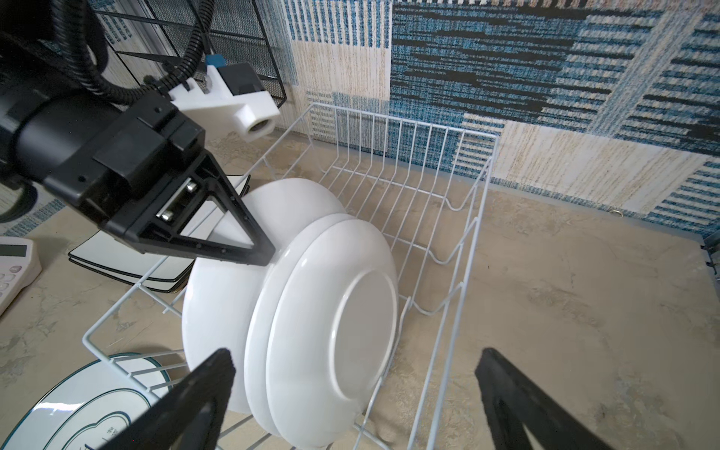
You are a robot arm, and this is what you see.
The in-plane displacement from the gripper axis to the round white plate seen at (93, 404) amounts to 321 millimetres left and 240 millimetres down.
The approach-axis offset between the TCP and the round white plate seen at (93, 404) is 125 millimetres.
